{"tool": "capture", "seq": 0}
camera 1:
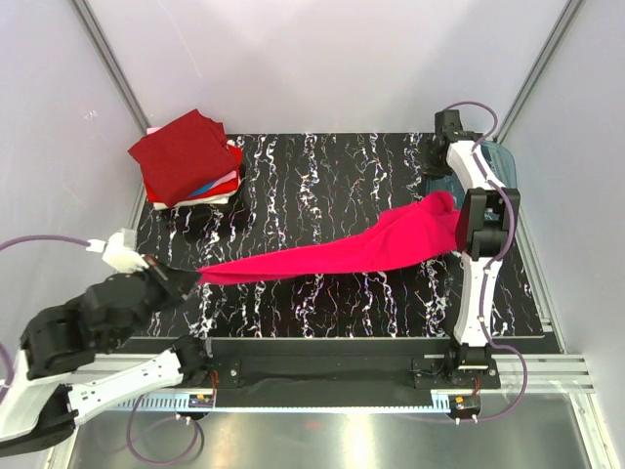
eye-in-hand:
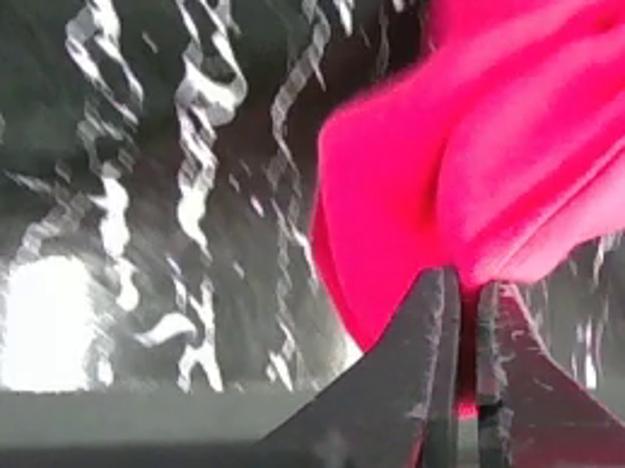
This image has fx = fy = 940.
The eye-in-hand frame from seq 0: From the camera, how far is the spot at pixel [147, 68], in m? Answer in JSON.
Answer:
{"estimate_m": 0.421}
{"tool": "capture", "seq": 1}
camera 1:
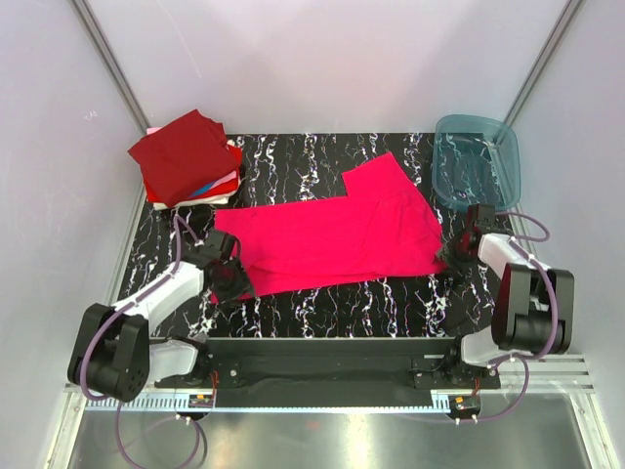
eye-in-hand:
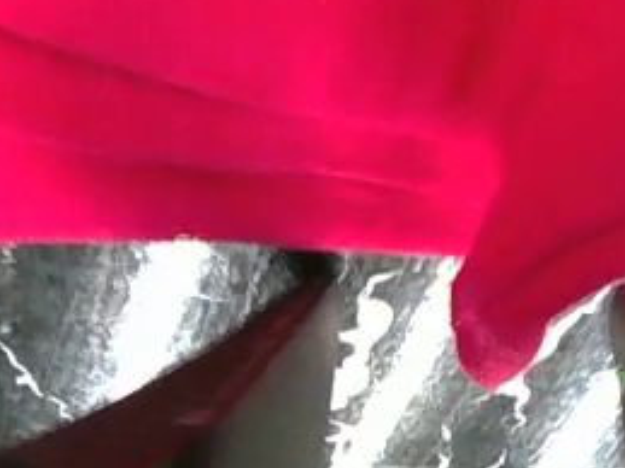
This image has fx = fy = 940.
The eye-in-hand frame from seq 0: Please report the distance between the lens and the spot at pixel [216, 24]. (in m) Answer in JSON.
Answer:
{"estimate_m": 0.436}
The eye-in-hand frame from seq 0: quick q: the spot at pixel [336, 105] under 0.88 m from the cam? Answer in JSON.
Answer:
{"estimate": true}
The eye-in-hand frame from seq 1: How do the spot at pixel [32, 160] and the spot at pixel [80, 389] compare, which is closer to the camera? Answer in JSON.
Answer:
{"estimate": "spot at pixel [32, 160]"}
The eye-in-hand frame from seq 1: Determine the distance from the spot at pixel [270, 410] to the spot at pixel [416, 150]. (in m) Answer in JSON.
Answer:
{"estimate_m": 0.036}
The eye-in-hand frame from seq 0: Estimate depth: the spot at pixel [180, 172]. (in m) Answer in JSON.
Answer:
{"estimate_m": 0.426}
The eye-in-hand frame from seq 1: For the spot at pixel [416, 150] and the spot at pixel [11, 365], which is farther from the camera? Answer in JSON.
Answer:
{"estimate": "spot at pixel [11, 365]"}
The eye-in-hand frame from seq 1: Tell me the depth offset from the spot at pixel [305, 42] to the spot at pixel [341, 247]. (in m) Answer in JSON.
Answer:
{"estimate_m": 0.027}
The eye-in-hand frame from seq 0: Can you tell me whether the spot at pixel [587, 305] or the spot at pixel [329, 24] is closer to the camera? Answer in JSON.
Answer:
{"estimate": "spot at pixel [329, 24]"}
